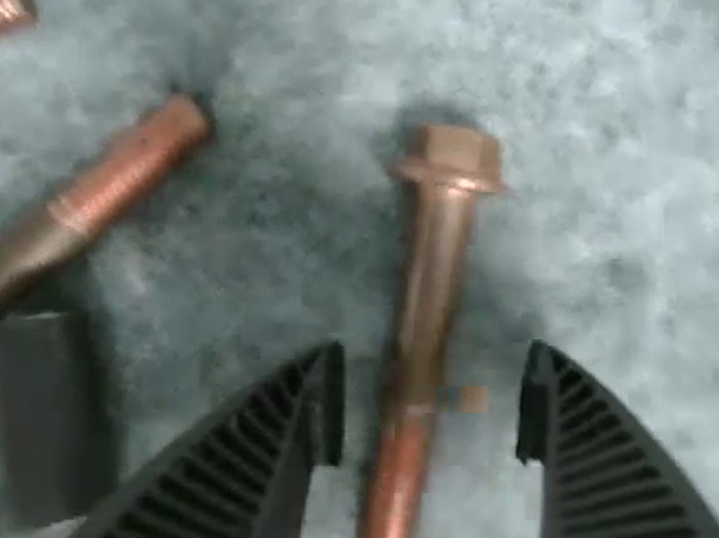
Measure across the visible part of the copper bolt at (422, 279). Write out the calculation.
Real size ≈ 6.9 cm
Endpoints: (358, 533), (462, 125)
Apparent size = √((462 − 358)² + (533 − 125)²) = 421 px
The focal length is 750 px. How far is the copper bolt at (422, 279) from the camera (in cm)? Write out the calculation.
Depth = focal length × real size ÷ apparent size = 750 × 6.9 ÷ 421 = 12.3 cm
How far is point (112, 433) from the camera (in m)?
0.129
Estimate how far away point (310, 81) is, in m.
0.129
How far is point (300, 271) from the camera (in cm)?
12.8
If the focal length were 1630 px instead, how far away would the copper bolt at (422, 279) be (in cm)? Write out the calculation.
Depth = focal length × real size ÷ apparent size = 1630 × 6.9 ÷ 421 = 26.7 cm
